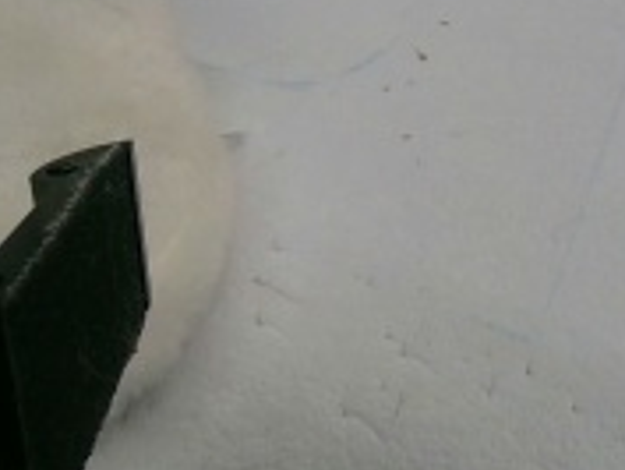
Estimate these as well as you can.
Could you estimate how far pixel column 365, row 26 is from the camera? 9.5 in.
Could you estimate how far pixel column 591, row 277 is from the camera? 7.1 in.
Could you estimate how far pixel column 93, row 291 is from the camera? 3.7 in.
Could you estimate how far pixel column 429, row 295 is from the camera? 7.0 in.
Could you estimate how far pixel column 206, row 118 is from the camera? 8.5 in.
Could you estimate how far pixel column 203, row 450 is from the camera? 6.1 in.
